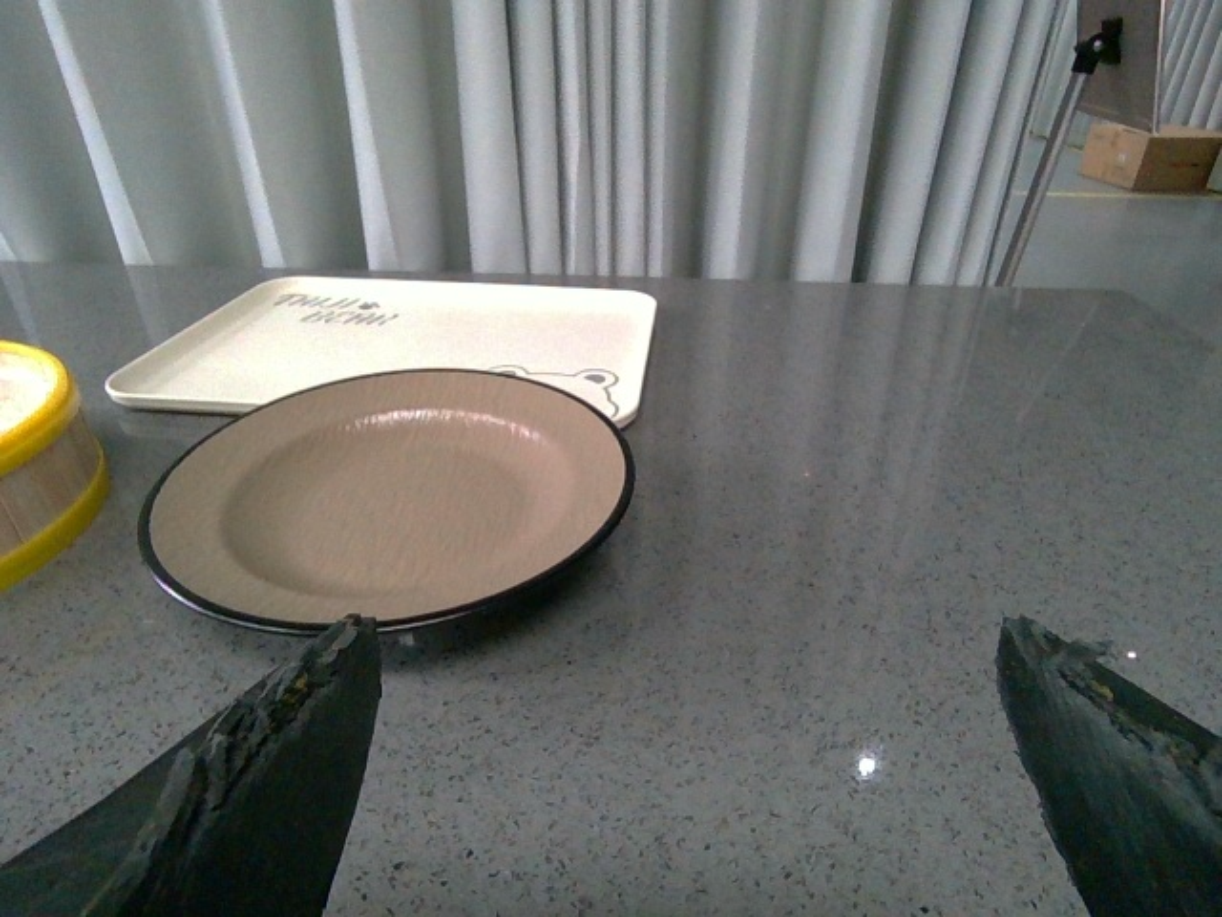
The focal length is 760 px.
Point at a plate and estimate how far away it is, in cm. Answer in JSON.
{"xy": [409, 497], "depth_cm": 39.8}
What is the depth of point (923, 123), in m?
0.699
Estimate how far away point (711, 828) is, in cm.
25.5
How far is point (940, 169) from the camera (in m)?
0.726
